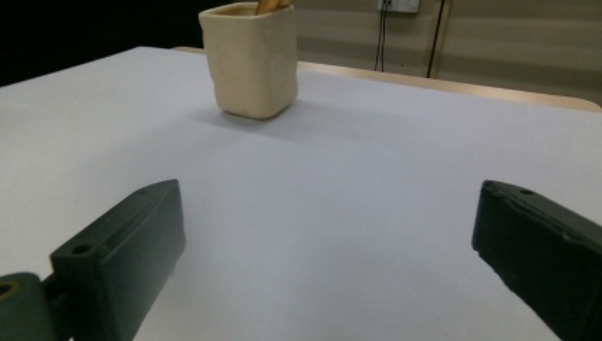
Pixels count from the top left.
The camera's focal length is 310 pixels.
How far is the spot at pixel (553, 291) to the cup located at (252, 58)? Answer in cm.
29 centimetres
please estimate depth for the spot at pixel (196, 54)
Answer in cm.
58 centimetres
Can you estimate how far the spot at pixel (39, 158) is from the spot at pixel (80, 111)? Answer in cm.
11 centimetres
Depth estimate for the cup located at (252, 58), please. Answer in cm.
30 centimetres
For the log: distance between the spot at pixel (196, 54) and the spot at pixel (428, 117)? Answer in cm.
44 centimetres
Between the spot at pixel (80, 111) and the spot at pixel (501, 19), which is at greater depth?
the spot at pixel (501, 19)
